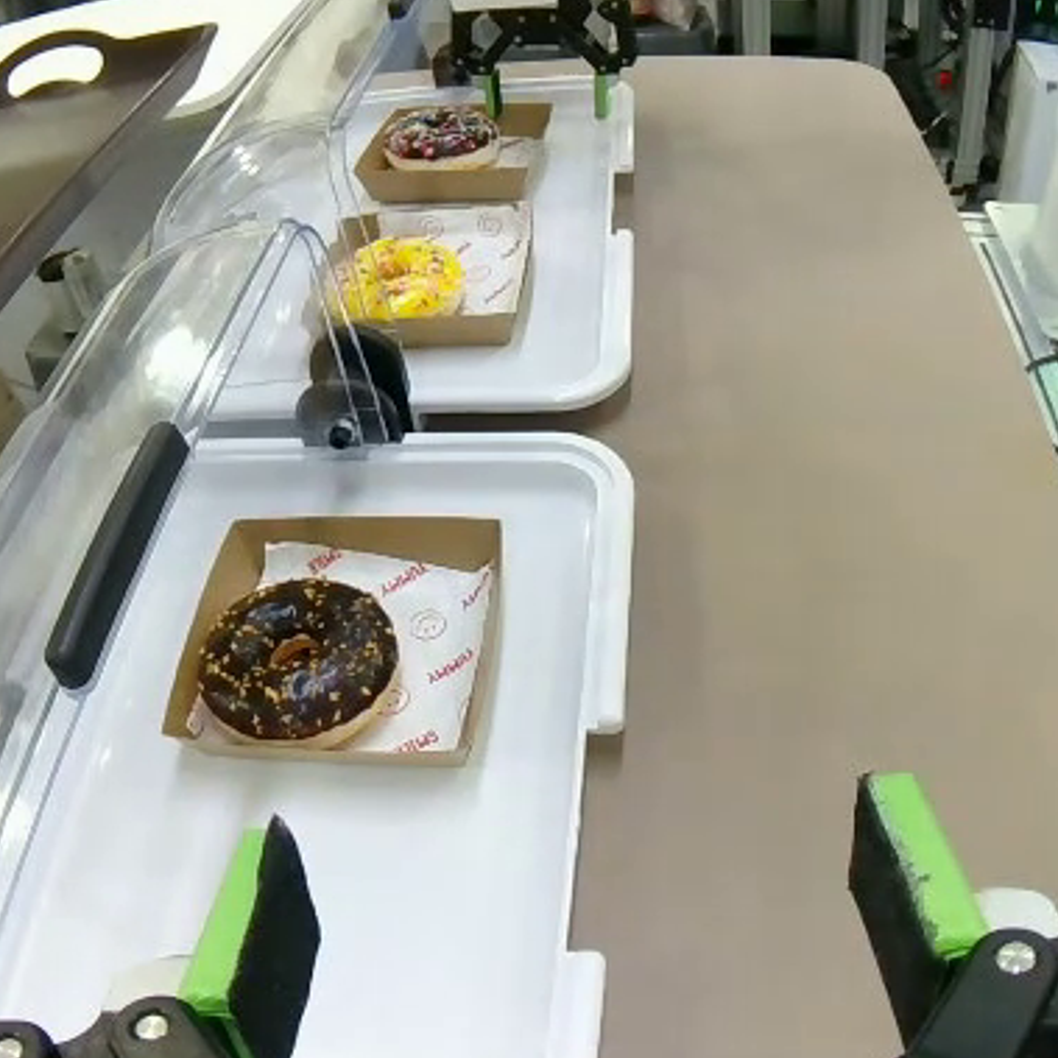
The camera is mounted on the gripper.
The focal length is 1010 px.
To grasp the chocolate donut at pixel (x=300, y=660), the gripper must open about 0.091 m.
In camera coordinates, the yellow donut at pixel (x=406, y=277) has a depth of 0.650 m.
